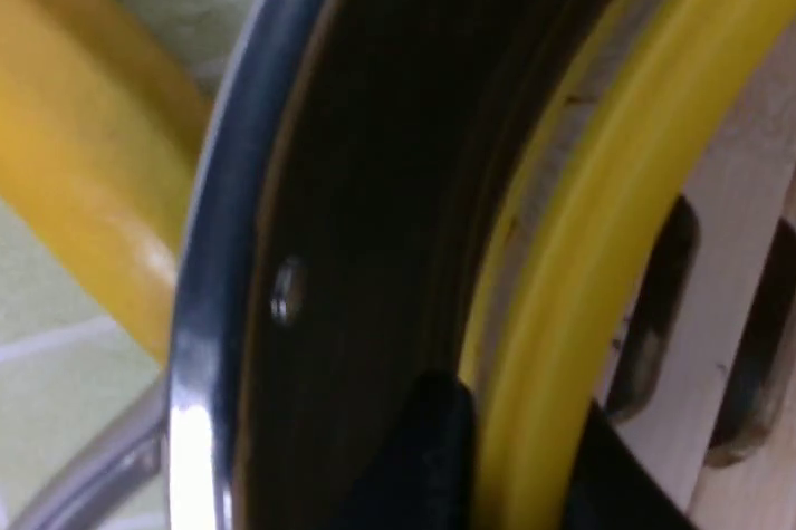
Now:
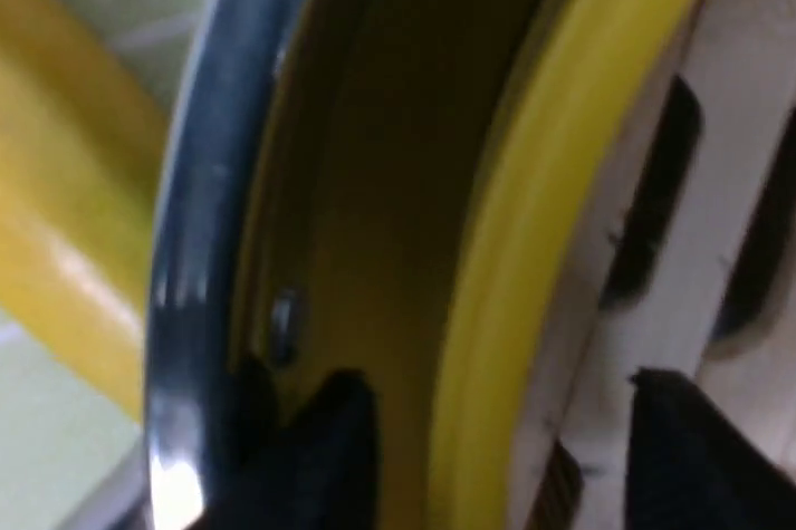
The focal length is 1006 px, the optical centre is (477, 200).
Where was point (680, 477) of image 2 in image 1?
on the gripper
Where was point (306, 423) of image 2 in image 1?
on the gripper
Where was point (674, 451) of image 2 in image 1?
on the gripper
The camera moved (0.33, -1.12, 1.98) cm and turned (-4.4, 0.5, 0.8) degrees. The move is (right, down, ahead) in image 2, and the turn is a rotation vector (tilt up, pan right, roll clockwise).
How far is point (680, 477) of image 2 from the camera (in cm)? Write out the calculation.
Same point in image 1: it moves with the camera, so can't triangulate
Depth by eye ≈ 9.4 cm
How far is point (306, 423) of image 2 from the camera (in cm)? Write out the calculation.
Same point in image 1: it moves with the camera, so can't triangulate
Depth by eye ≈ 10.0 cm
